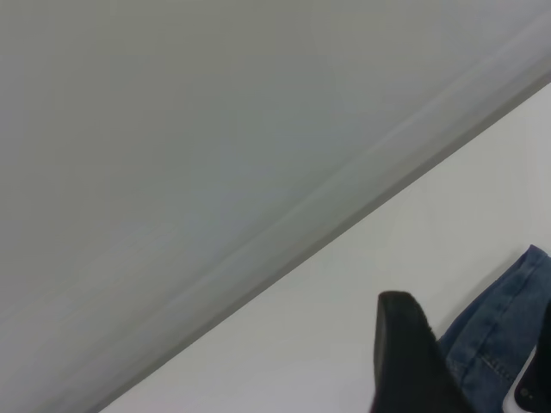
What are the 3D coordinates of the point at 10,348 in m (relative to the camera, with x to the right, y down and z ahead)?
(-0.297, 0.150, 0.585)

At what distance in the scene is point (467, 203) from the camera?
0.685 m

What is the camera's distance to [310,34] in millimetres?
505

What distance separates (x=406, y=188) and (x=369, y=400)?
0.282 metres

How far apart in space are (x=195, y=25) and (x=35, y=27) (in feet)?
0.397

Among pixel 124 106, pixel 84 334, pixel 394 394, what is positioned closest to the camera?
pixel 394 394

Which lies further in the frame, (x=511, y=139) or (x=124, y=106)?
(x=511, y=139)

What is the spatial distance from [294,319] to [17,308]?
1.032ft

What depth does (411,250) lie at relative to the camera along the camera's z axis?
0.672 meters

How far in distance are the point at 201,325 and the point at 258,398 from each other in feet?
0.445

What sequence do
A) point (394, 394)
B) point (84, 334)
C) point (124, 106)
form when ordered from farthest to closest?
point (84, 334)
point (124, 106)
point (394, 394)

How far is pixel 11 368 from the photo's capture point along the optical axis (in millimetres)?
608

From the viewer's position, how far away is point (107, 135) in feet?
1.522

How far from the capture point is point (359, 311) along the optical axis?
2.133 feet

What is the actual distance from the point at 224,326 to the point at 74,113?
1.170ft

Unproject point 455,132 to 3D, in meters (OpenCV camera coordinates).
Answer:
(0.247, -0.114, 0.755)

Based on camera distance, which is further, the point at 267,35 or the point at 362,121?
the point at 362,121

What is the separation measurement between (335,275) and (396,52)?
283mm

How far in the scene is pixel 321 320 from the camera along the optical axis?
2.158ft

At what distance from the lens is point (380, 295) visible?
0.648 meters

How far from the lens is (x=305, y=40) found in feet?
1.663

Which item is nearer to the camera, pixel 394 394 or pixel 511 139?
pixel 394 394

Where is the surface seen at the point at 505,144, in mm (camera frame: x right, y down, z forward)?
(301, -92, 714)
